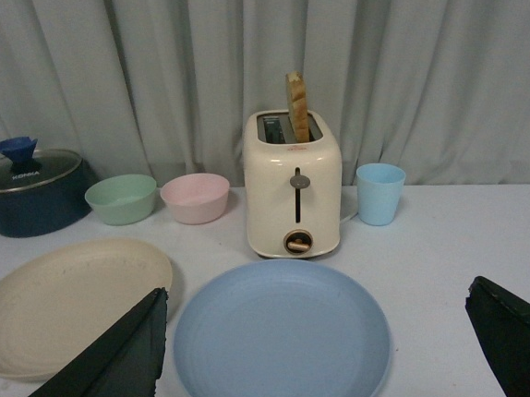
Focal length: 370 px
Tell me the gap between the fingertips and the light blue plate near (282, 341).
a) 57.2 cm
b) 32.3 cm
b) 32.3 cm
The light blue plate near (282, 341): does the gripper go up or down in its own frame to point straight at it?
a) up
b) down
b) down
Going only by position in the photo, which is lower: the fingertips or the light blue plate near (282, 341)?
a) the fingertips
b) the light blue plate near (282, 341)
b) the light blue plate near (282, 341)
